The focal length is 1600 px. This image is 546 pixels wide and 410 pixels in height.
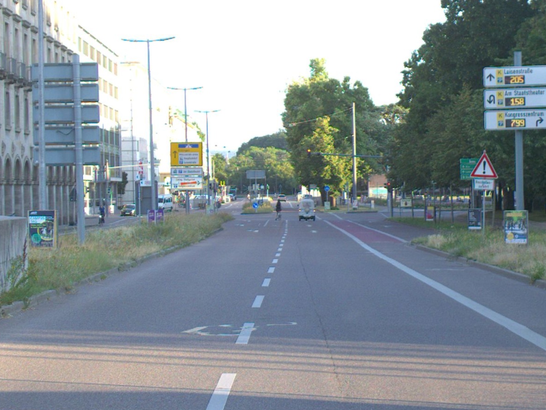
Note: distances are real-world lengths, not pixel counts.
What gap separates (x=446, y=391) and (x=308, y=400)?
1.43 meters

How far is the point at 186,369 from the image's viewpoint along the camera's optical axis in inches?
592

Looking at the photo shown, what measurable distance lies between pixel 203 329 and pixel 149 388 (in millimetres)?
6355

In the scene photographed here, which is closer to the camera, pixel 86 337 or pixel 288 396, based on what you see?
pixel 288 396

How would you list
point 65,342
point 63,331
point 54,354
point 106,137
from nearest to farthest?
1. point 54,354
2. point 65,342
3. point 63,331
4. point 106,137

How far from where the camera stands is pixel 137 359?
15915 millimetres

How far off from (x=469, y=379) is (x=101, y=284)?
15116 millimetres

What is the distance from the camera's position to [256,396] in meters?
12.8

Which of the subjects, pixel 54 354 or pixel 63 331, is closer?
pixel 54 354

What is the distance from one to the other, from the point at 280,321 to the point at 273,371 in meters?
6.46

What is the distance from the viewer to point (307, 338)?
18.8 meters

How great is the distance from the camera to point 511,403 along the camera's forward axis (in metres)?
12.7

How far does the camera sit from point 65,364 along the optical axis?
50.3 ft

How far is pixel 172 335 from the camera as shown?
61.9 feet

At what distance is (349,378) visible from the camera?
14469 mm

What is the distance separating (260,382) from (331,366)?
5.34 ft

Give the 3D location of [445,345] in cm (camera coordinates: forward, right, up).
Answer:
(1793, 194, -156)

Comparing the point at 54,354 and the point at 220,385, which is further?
the point at 54,354

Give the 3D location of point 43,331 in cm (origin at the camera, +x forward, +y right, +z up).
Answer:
(1921, -276, -152)

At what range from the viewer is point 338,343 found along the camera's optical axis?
1805 cm

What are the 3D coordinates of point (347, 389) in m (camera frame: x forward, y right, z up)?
(13.42, 0.62, -1.54)

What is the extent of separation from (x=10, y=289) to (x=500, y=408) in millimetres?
9748

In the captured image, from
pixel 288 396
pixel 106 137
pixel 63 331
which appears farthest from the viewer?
pixel 106 137
